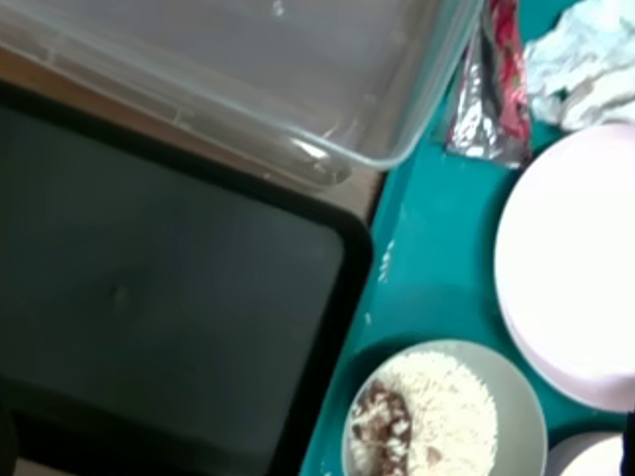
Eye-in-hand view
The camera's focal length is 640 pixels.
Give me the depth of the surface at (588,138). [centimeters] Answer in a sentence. Looking through the camera, the surface at (588,138) is about 41.5 centimeters away.
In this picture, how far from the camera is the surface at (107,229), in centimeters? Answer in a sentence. The surface at (107,229) has a depth from the camera of 38.9 centimeters.
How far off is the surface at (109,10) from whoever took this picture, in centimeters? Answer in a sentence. The distance from the camera to the surface at (109,10) is 39.1 centimeters.
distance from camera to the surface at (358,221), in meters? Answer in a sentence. Along the camera's viewing axis, the surface at (358,221) is 0.374 meters out.
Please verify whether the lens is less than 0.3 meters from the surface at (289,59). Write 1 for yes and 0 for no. 0
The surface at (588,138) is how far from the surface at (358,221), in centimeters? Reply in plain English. Straight-line distance, the surface at (358,221) to the surface at (588,138): 16.9 centimeters.
